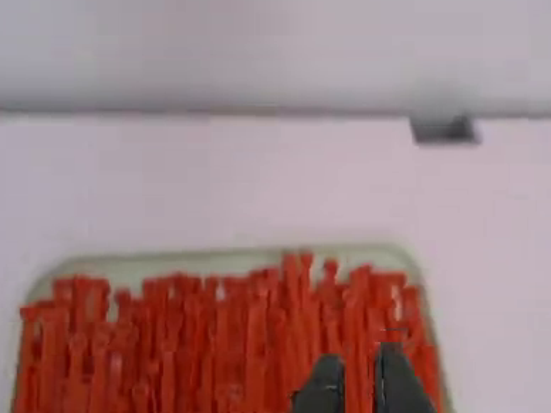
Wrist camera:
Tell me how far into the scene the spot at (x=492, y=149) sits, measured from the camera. Looks like 481 millimeters.
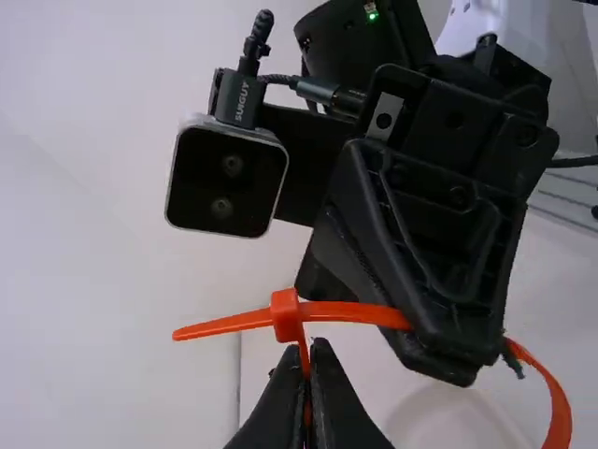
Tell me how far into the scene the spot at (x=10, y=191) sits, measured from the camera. Looks like 642 millimeters.
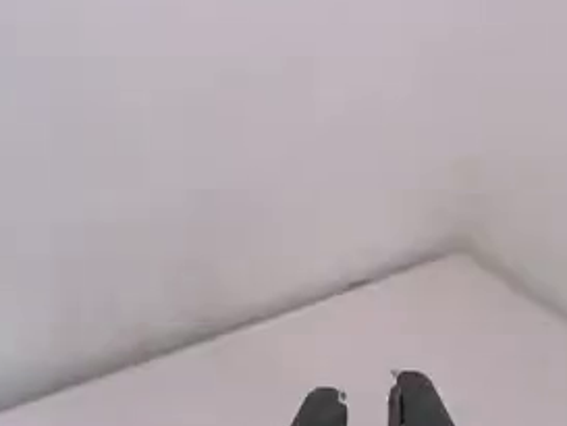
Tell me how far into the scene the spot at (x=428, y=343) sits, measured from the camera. Looks like 887 millimeters.
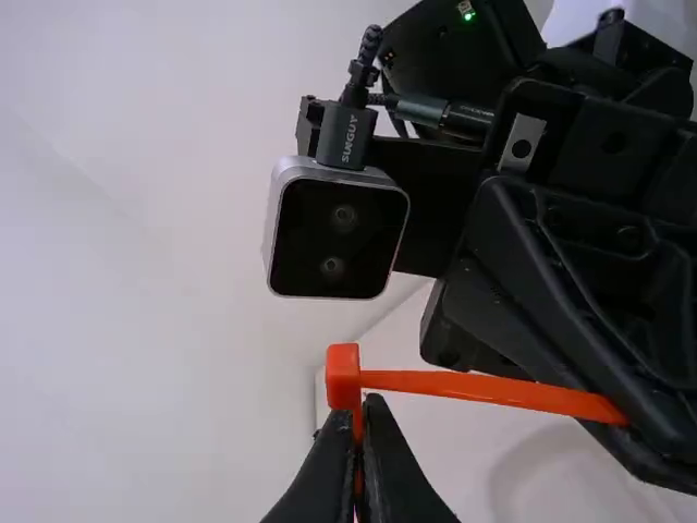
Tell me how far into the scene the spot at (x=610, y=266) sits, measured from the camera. Looks like 117 millimeters.
